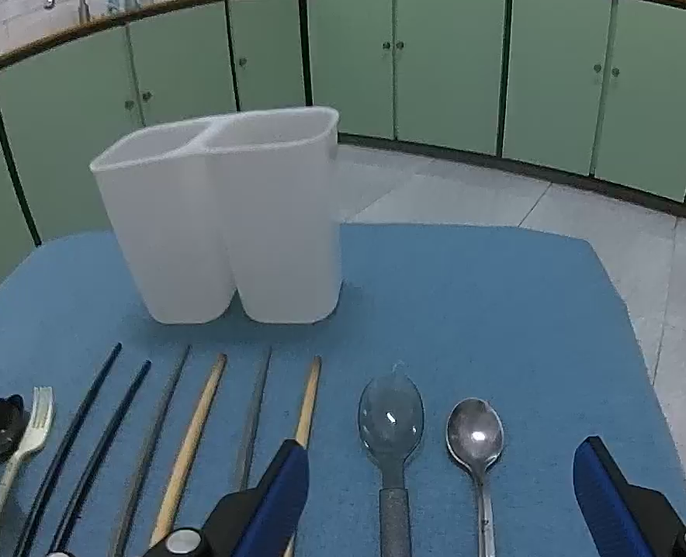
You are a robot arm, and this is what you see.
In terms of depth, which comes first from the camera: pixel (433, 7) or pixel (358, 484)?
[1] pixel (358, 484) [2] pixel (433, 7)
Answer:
1
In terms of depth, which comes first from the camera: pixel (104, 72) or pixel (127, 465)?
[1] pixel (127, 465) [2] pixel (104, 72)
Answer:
1
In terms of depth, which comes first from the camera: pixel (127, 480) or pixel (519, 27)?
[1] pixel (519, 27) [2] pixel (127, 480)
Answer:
2
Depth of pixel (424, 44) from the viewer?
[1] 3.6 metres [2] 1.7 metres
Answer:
2
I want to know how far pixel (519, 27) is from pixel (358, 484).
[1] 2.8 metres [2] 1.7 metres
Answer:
2
